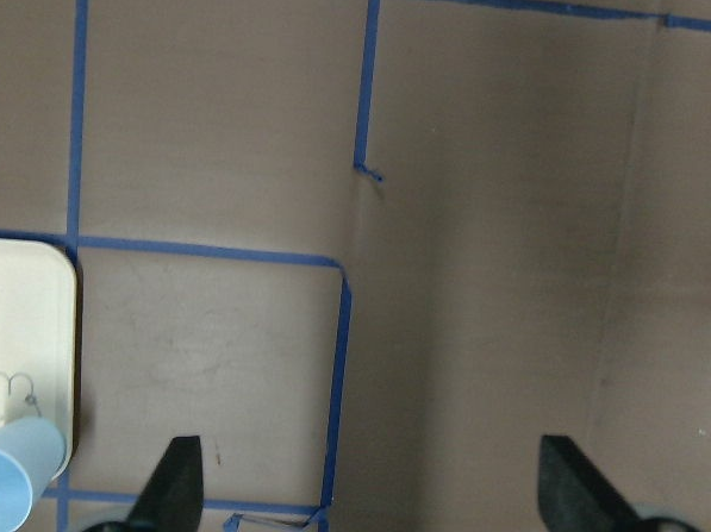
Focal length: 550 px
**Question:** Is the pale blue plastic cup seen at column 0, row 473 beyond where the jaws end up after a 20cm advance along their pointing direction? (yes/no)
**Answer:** Yes

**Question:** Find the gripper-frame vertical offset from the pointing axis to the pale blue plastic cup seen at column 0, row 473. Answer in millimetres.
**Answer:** Down 156mm

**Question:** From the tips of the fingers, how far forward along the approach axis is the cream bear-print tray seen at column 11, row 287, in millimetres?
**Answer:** 326mm

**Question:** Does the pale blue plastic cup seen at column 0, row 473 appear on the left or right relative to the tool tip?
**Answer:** Left

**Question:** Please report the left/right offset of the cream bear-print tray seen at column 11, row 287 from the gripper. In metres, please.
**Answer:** Left 0.297m

